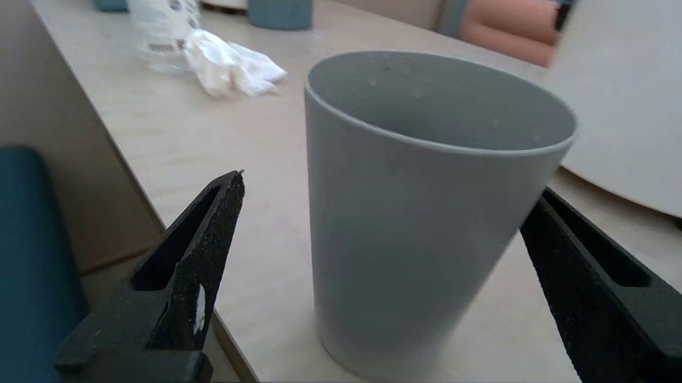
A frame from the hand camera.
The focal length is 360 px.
(1) i need the depth for the point at (457, 29)
Solution: around 144.3 centimeters
(2) How far into the scene is the point at (290, 214), counting from the camera?
Solution: around 23.7 centimeters
(3) Out of the point at (26, 282) and the point at (293, 155), which one is the farther away?
Solution: the point at (26, 282)
